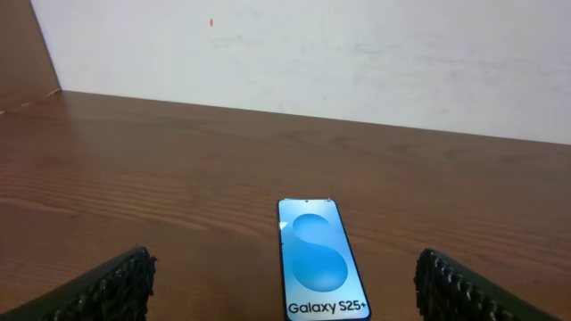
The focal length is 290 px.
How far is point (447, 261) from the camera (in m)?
0.081
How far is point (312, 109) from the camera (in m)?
0.617
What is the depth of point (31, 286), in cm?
25.7
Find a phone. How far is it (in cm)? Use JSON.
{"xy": [322, 284], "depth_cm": 27.0}
